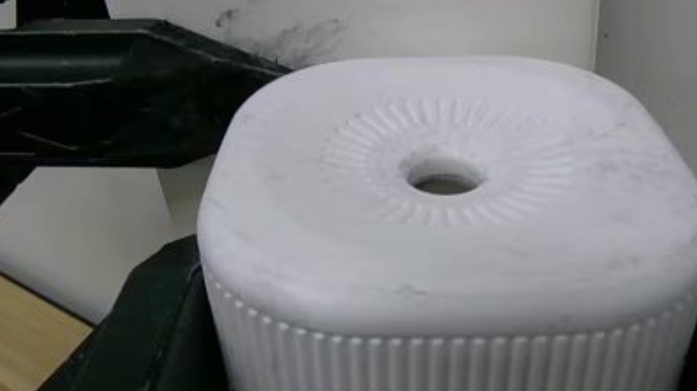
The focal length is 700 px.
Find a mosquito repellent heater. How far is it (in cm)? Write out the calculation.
Position in the image: (452, 260)
Opposite edges: (216, 326), (694, 326)
Size in the image = 694 - 216 = 478 px
Actual size: about 4.9 cm
Distance from the camera = focal length * actual size / size in the image = 700 * 4.9 / 478 = 7.2 cm
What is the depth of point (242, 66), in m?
0.11
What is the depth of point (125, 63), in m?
0.11
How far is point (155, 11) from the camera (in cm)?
12.4
